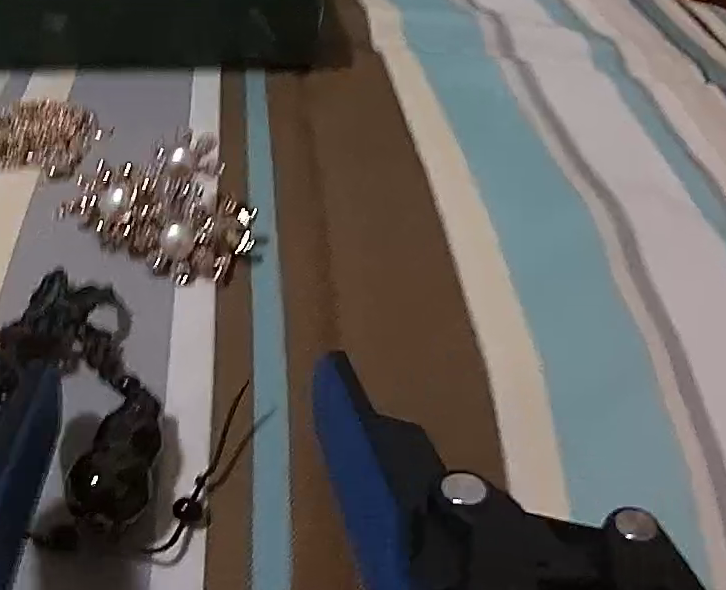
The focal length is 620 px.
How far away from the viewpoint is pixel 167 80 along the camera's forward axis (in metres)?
0.21

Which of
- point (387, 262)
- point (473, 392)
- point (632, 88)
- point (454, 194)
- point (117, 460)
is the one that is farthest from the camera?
point (632, 88)

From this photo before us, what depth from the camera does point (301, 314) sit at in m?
0.15

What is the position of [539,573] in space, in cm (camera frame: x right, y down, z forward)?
(2.5, 3.6, 7.2)

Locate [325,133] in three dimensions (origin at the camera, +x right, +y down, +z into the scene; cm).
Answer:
(-1.2, -5.5, 20.5)

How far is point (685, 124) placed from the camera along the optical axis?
0.887ft

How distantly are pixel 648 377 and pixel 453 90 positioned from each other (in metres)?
0.14

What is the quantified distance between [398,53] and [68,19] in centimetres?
13.7

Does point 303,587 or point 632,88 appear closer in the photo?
point 303,587

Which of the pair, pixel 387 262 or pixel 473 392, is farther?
pixel 387 262

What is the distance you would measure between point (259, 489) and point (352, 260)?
7.0cm

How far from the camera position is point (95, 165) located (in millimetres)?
176

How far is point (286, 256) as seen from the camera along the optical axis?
0.547ft

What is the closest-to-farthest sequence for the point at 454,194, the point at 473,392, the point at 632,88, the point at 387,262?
the point at 473,392
the point at 387,262
the point at 454,194
the point at 632,88

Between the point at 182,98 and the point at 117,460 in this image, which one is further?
the point at 182,98

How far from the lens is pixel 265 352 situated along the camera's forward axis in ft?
0.48

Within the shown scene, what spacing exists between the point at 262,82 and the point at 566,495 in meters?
0.18

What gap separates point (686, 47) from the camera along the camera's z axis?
1.132 feet

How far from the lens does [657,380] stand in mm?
164

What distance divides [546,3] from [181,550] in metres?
0.35

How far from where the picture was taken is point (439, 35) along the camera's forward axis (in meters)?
0.27

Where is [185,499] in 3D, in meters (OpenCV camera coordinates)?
(-0.034, 0.043, 0.117)

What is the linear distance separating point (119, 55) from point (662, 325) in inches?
8.46
